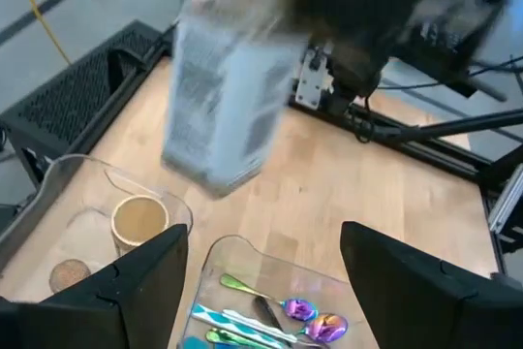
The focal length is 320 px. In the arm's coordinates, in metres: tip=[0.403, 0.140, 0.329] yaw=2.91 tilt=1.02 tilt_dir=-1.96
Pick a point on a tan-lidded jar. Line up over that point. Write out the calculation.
Tan-lidded jar: at (138, 218)
Spot straight below the gripper: below the image
Gap right in the image ≈ -0.061 m
Gap up in the image ≈ 0.112 m
Image right, in the arm's axes = (cos(yaw), sin(yaw)) = (cos(2.91), sin(2.91)) = (-0.973, 0.230)
Image up, in the arm's axes = (-sin(yaw), cos(yaw)) = (-0.230, -0.973)
Move = gap right × image right + gap up × image up = -0.061 × (-0.973, 0.230) + 0.112 × (-0.230, -0.973) = (0.034, -0.123) m
Goal = tip + move = (0.403, 0.140) + (0.034, -0.123) = (0.437, 0.017) m
Length of the move = √(0.034² + (-0.123)²) = 0.128 m
Lined up to begin with (within 0.02 m)? 0.128 ≥ 0.02, so no
